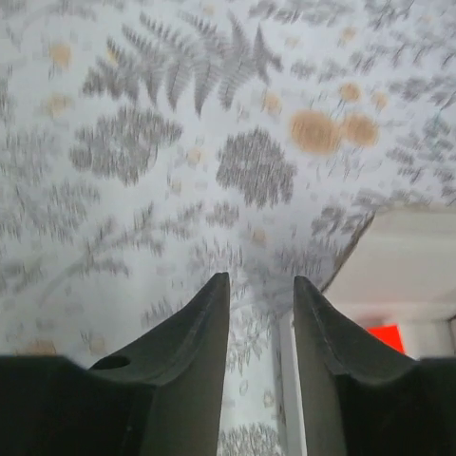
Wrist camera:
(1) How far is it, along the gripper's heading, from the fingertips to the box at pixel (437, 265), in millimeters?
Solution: 36 mm or so.
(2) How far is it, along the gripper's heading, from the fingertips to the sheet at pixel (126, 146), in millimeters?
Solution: 139 mm or so.
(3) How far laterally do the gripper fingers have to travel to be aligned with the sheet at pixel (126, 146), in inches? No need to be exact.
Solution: It comes to 4 in left.
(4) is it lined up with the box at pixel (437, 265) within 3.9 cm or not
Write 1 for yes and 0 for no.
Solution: 0
